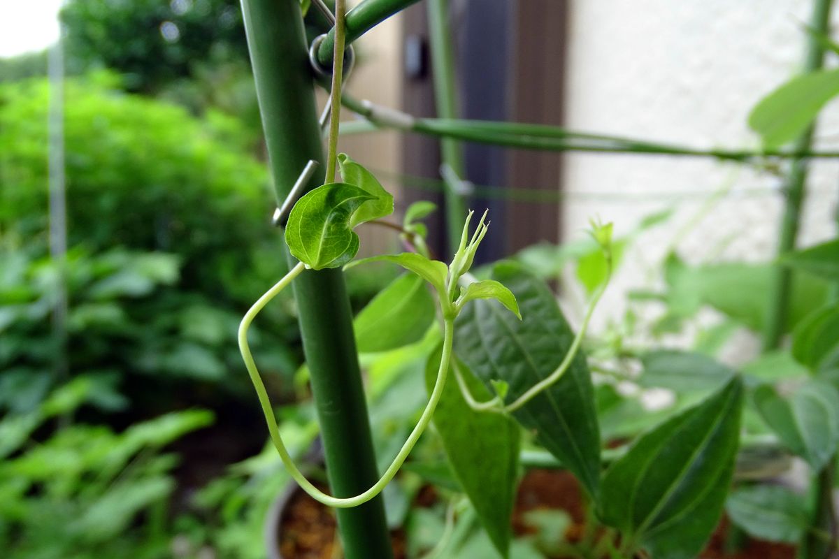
Looking through the camera, the wire tie on pole located at (293, 193) is about 14.2 centimeters away.
Measured from the camera, pixel (491, 431) sits behind pixel (289, 154) by 5.7 centimeters.
The vine stem located at (273, 418) sits 13.0 centimeters from the camera.
The distance from the camera to pixel (420, 300) is 21.3 centimeters.
The distance of the wire tie on pole located at (293, 193) from the vine stem located at (273, 418) is about 5.0 centimeters.
The depth at pixel (533, 358) is 19.4 centimeters.
